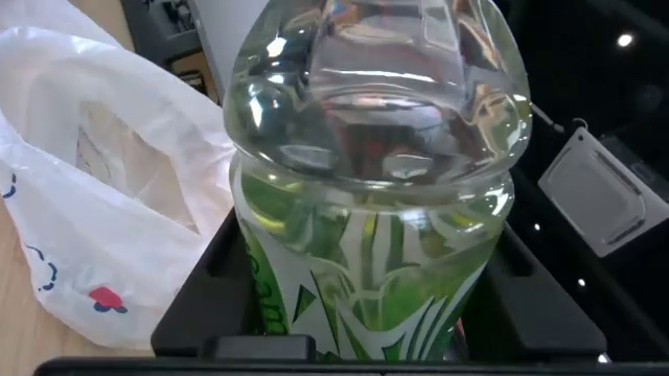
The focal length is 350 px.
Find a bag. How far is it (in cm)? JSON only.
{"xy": [117, 149], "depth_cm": 36.2}
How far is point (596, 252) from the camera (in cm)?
248.4
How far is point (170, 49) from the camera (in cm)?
71.8
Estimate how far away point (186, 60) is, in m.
0.72
